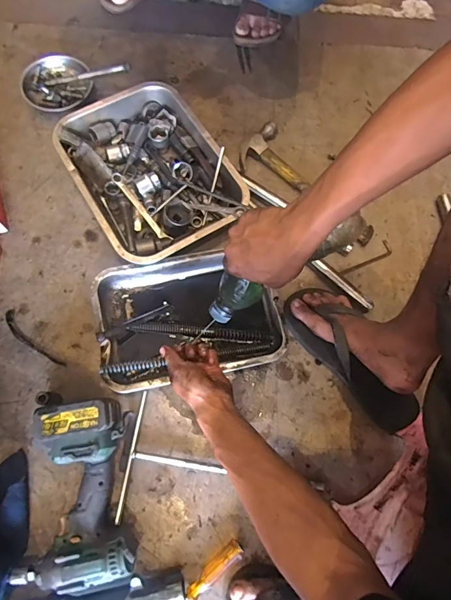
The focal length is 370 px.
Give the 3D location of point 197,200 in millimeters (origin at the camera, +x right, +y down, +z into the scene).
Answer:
(-55, -197, 741)

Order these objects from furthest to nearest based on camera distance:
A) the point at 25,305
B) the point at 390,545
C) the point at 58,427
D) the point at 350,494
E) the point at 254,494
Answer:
the point at 25,305 → the point at 350,494 → the point at 58,427 → the point at 390,545 → the point at 254,494

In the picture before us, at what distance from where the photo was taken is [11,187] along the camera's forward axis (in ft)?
2.465

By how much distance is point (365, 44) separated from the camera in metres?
0.909

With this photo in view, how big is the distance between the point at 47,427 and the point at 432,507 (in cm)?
48.4

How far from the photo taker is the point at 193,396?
0.498 meters

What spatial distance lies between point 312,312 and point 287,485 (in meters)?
0.313

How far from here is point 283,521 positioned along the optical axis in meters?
0.363

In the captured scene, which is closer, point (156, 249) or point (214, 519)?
point (214, 519)

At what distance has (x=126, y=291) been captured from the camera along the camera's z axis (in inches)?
26.46

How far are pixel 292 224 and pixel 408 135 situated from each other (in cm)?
11.8

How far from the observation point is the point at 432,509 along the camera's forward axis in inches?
13.48

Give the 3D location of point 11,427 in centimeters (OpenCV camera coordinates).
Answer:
(-34.3, 20.5, 60.0)

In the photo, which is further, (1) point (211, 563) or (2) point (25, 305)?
(2) point (25, 305)

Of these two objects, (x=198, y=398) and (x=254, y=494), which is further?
(x=198, y=398)

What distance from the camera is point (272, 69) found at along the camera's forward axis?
34.63 inches

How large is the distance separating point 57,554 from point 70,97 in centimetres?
83.0

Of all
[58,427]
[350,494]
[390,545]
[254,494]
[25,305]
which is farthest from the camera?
[25,305]

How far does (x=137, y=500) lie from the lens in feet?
1.908

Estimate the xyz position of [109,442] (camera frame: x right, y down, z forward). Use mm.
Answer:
(-170, 209, 551)

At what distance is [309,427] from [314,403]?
4.1 cm

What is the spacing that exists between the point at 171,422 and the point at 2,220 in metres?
0.478

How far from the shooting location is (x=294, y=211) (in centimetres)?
35.1
